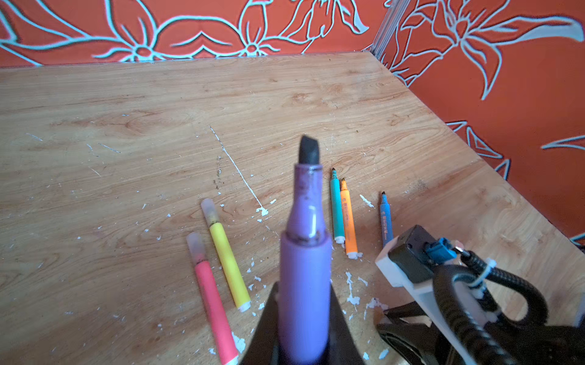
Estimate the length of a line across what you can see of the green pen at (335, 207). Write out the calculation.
True size: about 12.0 cm
Opposite edges: (332, 168), (339, 243)
Size in pixels = sqrt((339 - 332)^2 + (243 - 168)^2) = 75 px
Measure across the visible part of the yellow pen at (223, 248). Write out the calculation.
True size: about 13.5 cm
Opposite edges: (206, 198), (245, 310)
Size in pixels = sqrt((245 - 206)^2 + (310 - 198)^2) = 119 px
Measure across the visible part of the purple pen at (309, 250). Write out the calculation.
True size: about 1.4 cm
Opposite edges: (280, 249), (331, 251)
Size in pixels = sqrt((331 - 280)^2 + (251 - 249)^2) = 51 px
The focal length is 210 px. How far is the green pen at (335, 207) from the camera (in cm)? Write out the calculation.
Depth = focal length * true size / size in pixels = 210 * 12.0 / 75 = 33.6 cm
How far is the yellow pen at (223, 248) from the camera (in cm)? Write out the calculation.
Depth = focal length * true size / size in pixels = 210 * 13.5 / 119 = 23.8 cm
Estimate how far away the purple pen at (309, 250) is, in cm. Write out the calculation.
Depth = focal length * true size / size in pixels = 210 * 1.4 / 51 = 5.8 cm
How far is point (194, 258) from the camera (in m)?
0.23
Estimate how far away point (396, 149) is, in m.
0.44
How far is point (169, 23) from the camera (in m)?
0.40
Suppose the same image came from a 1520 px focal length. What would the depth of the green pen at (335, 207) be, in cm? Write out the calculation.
Depth = focal length * true size / size in pixels = 1520 * 12.0 / 75 = 243.2 cm
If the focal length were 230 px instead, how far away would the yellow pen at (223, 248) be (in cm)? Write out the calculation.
Depth = focal length * true size / size in pixels = 230 * 13.5 / 119 = 26.1 cm
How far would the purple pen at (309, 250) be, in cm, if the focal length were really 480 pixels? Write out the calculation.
Depth = focal length * true size / size in pixels = 480 * 1.4 / 51 = 13.2 cm
